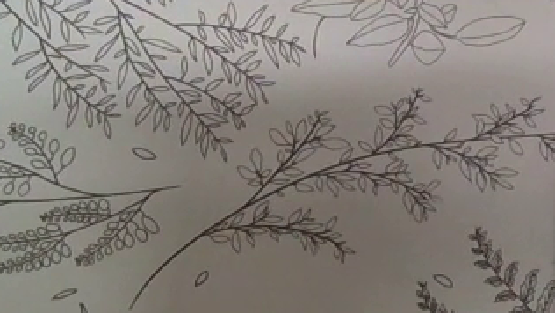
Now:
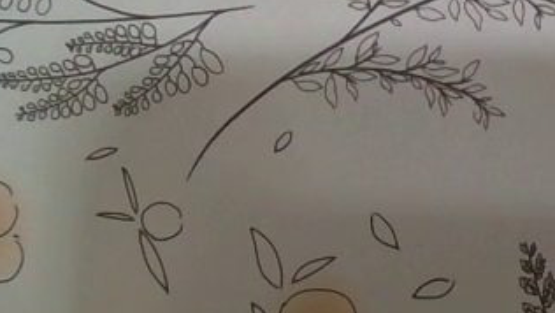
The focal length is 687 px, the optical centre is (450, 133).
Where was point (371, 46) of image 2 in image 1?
[263, 210]
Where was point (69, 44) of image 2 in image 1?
[42, 216]
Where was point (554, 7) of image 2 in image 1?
[385, 181]
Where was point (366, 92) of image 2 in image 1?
[260, 241]
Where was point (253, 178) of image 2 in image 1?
[179, 305]
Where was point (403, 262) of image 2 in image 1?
out of view
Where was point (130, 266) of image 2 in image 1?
out of view
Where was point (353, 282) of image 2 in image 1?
out of view
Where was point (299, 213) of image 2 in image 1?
out of view
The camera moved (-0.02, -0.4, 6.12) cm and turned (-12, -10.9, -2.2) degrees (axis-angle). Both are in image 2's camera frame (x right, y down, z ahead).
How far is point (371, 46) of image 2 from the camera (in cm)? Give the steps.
Match in image 1: (263, 210)
Lens distortion: small
With the camera's turn undone = (263, 210) rotated by (12, 10.9, 2.2) degrees = (399, 60)
Parallax in x = 399 − 371 = 28 px
Pixels from centre = 399 − 450 = -51 px
Depth = (focal length × move right − pixels from centre × move ahead) / parallax = (687 × (-0.02) − (-51) × 6.12) / 28 = (-13.74 − (-312.12)) / 28 = 298.38 / 28 = 10.7 cm
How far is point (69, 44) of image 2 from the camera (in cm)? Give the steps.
Match in image 1: (42, 216)
Lens distortion: small
With the camera's turn undone = (42, 216) rotated by (12, 10.9, 2.2) degrees = (203, 58)
Parallax in x = 203 − 69 = 134 px
Pixels from centre = 203 − 450 = -247 px
Depth = (focal length × move right − pixels from centre × move ahead) / parallax = (687 × (-0.02) − (-247) × 6.12) / 134 = (-13.74 − (-1511.64)) / 134 = 1497.9 / 134 = 11.2 cm
